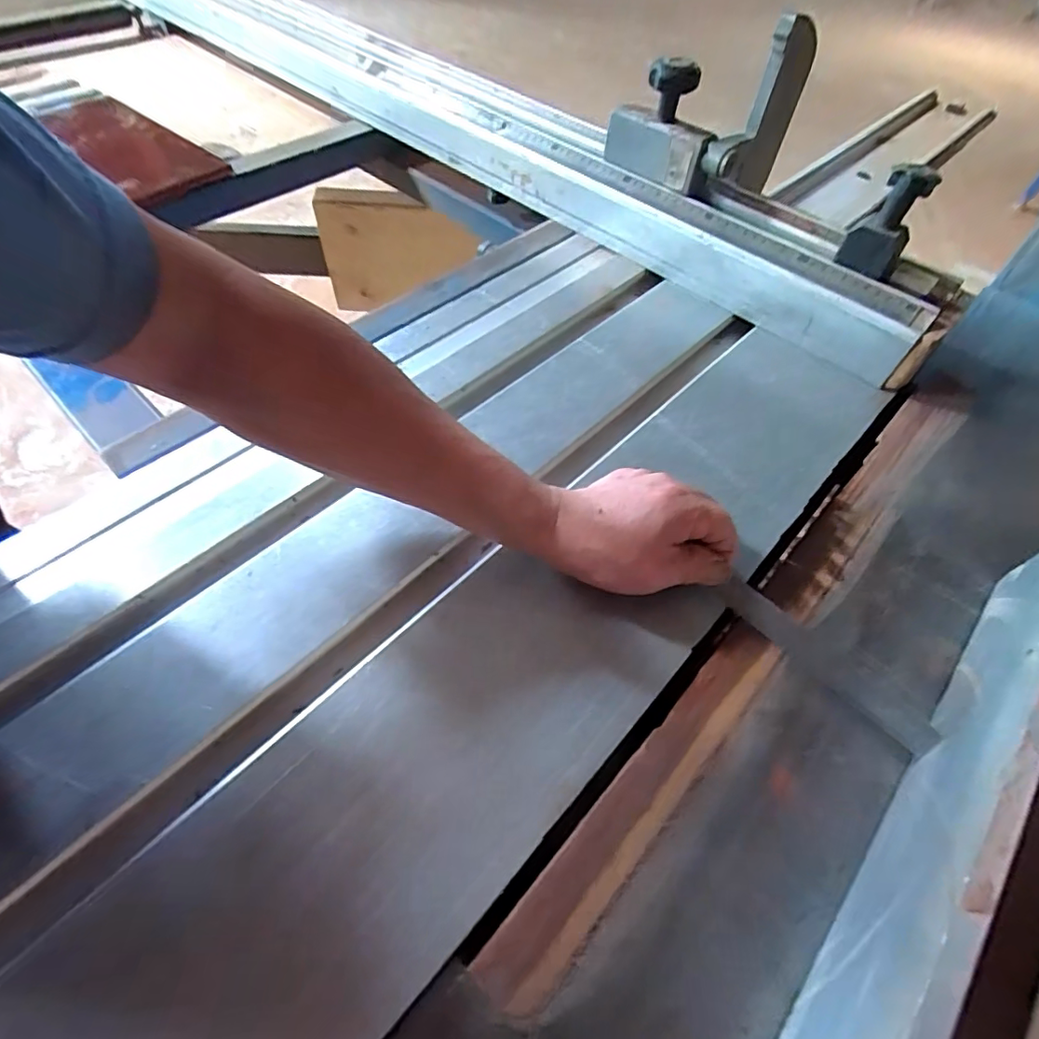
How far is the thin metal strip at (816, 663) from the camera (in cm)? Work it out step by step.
Opposite edges: (723, 581), (935, 744)
True size: about 16.6 cm
Size in pixels = sqrt((935 - 723)^2 + (744 - 581)^2) = 267 px
Focal length: about 540 px
Distance from the camera = focal length * true size / size in pixels = 540 * 16.6 / 267 = 33.6 cm
